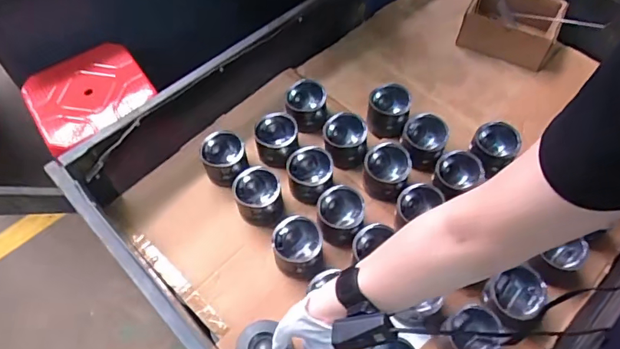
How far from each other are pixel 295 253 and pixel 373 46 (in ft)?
1.766

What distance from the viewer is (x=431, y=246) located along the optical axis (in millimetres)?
456

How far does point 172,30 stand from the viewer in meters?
1.331

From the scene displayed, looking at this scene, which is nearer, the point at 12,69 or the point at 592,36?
the point at 592,36

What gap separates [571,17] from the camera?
0.978 metres

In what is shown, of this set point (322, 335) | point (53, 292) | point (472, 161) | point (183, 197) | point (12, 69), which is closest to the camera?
point (322, 335)

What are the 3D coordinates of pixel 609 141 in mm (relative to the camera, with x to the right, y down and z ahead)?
(192, -21, 300)

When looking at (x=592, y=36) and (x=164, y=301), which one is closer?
(x=164, y=301)

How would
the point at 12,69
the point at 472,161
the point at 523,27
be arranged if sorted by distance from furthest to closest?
1. the point at 12,69
2. the point at 523,27
3. the point at 472,161

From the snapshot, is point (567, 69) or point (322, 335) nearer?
point (322, 335)

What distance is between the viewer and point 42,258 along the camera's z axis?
1.382 metres

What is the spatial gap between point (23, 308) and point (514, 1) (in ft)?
4.941

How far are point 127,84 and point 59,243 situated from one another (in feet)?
1.870

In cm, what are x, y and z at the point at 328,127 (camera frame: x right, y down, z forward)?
(3.6, -9.1, 90.8)

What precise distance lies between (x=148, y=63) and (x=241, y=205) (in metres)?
0.762

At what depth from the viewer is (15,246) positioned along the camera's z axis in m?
1.453

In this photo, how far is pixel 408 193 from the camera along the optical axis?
822mm

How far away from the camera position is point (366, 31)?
111.8 cm

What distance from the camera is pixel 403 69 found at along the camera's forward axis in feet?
3.493

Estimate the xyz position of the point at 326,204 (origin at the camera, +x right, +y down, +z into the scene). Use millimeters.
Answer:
(30, 54, 834)

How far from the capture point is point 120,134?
0.818 meters

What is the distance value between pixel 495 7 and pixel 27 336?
147.1cm

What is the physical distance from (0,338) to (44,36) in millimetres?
823
